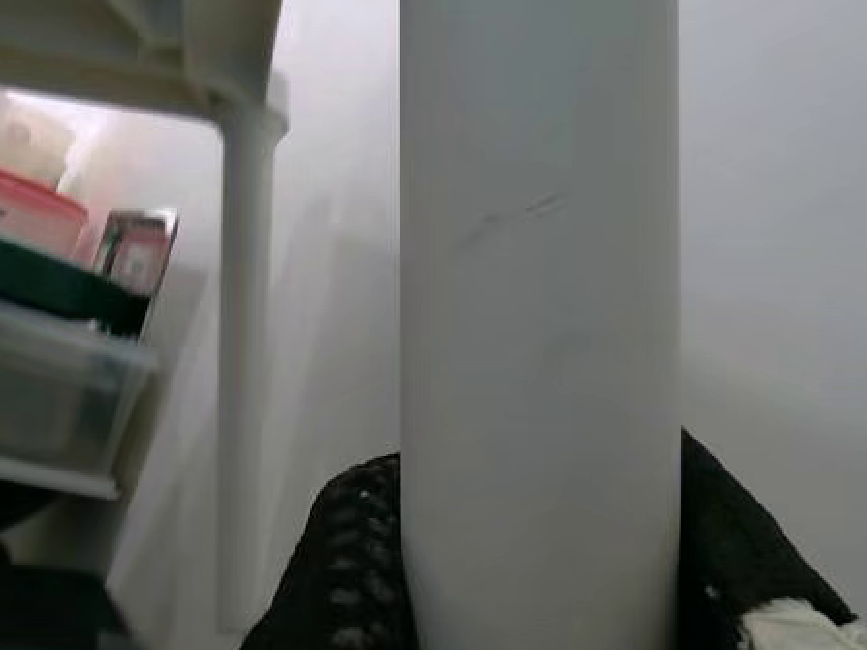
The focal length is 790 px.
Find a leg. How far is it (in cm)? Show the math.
Location: (540, 443)
Endpoints: (402, 440), (679, 440)
Apparent size = 679 - 402 = 277 px
Physical size ≈ 2.5 cm
Depth = focal length · physical size / apparent size = 790 · 2.5 / 277 = 7.1 cm
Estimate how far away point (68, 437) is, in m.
0.804
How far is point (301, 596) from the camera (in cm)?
6.5
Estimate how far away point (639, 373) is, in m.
0.069
